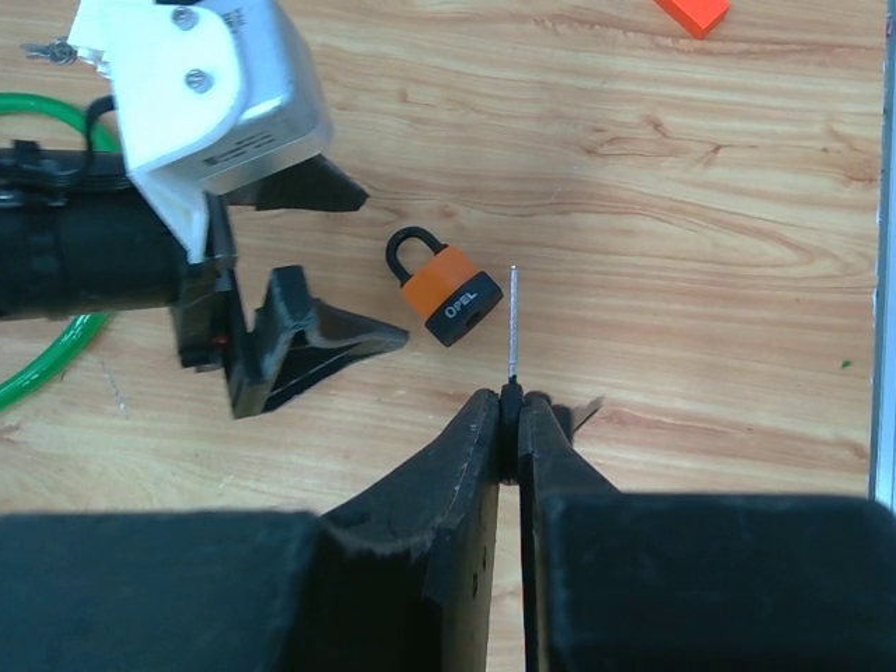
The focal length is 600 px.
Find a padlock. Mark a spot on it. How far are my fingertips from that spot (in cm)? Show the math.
Where the fingertips would meet: pixel (510, 405), depth ≈ 14.9 cm
Padlock: pixel (451, 293), depth ≈ 33.9 cm
Forward = object depth − fingertip depth = 33.9 − 14.9 = 19.0 cm
Right of the fingertips ≈ -4.1 cm
Down from the fingertips ≈ -4.0 cm
Straight-line distance = √(forward² + right² + down²) = √(19.0² + (-4.1)² + (-4.0)²) = 19.8 cm
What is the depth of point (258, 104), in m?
0.15
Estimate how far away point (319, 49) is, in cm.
38.8
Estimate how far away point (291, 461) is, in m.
0.35
